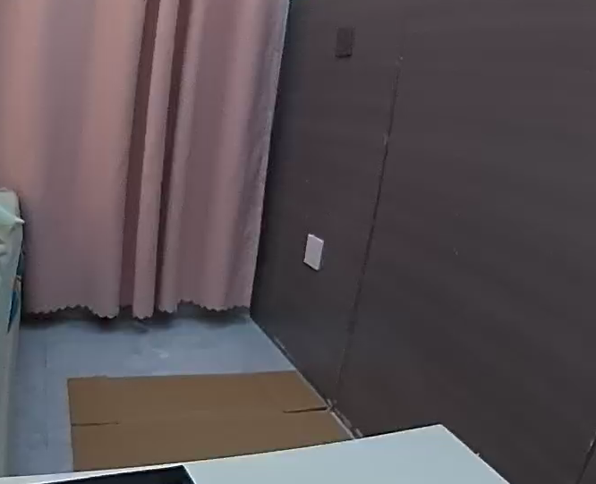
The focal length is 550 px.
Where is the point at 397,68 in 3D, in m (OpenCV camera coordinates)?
(0.241, -0.424, 1.268)

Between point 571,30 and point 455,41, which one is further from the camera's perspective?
point 455,41

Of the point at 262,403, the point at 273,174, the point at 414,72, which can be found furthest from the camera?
the point at 273,174

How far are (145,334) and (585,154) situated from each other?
142.2 centimetres

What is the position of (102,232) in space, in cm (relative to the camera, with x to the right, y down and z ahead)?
(-59.3, -4.8, 163.1)

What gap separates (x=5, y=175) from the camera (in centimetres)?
152.9

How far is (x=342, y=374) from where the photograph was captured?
139.3 centimetres

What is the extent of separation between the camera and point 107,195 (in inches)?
63.31

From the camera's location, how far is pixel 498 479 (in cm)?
44.8

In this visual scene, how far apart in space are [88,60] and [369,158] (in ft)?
2.892

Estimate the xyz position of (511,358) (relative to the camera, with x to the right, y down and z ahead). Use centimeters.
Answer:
(37.3, 18.1, 89.5)

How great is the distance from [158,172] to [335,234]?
57.9 centimetres

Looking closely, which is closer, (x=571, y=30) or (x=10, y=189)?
(x=571, y=30)

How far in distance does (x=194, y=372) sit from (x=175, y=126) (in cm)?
75.4

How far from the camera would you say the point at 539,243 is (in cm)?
86.8

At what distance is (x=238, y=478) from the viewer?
1.313 feet

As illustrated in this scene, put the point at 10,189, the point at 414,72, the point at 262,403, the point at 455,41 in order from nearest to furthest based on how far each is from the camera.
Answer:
1. the point at 455,41
2. the point at 414,72
3. the point at 262,403
4. the point at 10,189

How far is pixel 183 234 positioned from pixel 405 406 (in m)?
0.948

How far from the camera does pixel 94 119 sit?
1.571 meters

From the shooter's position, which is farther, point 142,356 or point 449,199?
point 142,356

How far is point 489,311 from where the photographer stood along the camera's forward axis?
0.957 meters

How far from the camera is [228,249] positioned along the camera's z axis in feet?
5.999

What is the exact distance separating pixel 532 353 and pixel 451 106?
52.1 cm
